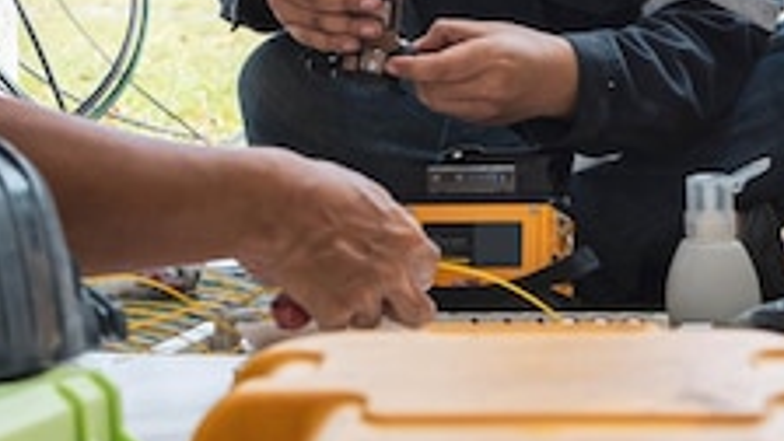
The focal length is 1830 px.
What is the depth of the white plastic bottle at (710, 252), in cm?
250.6
